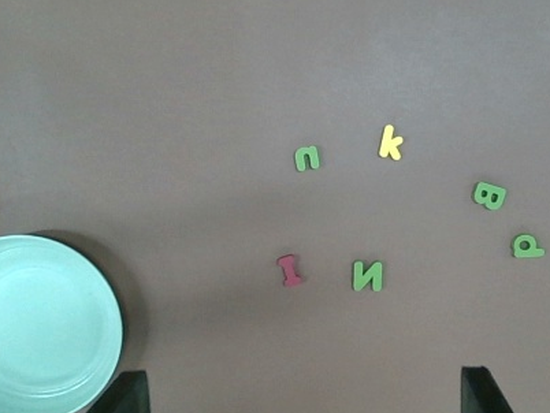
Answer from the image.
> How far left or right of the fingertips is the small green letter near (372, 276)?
49 millimetres to the right
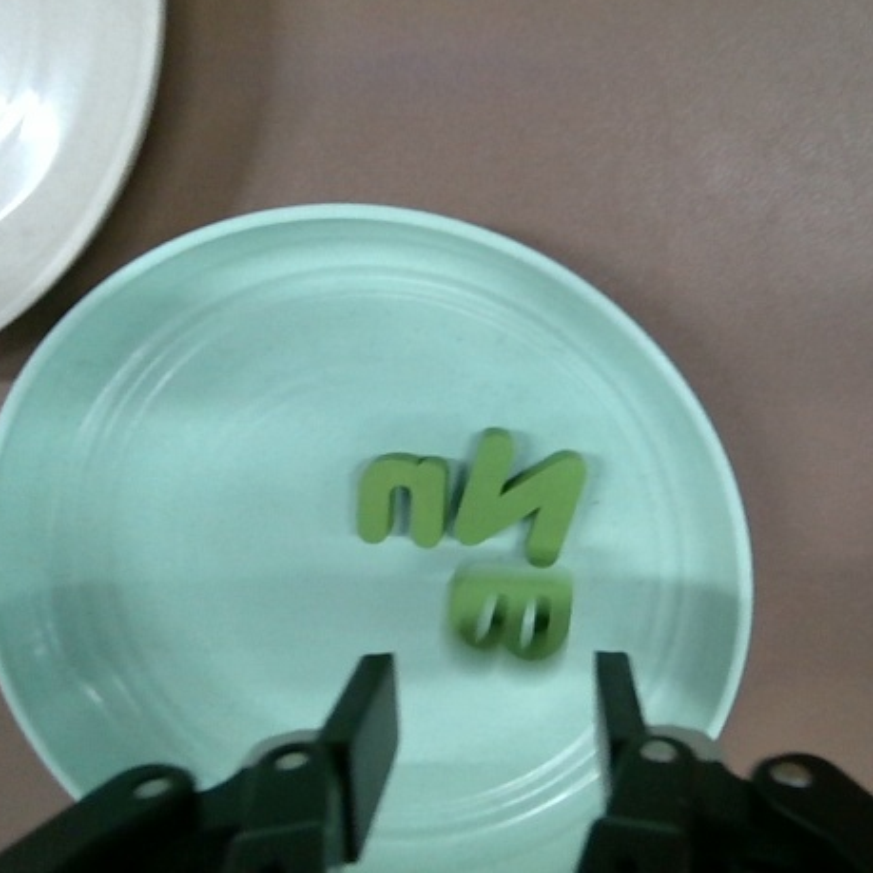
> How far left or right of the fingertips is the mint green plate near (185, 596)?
93 millimetres to the left
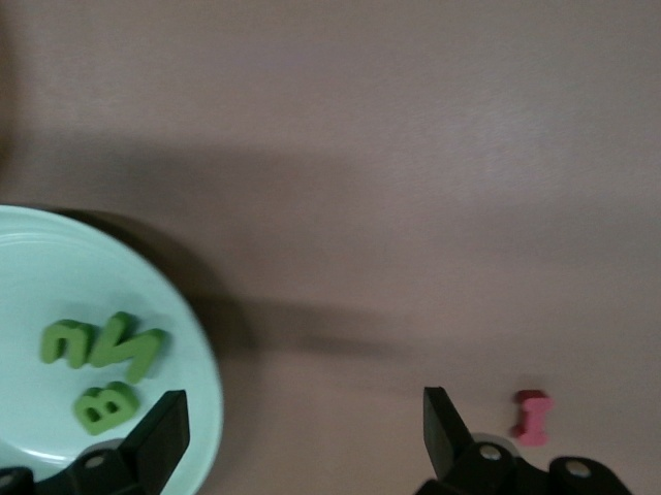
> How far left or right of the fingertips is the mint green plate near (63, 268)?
132 millimetres to the left
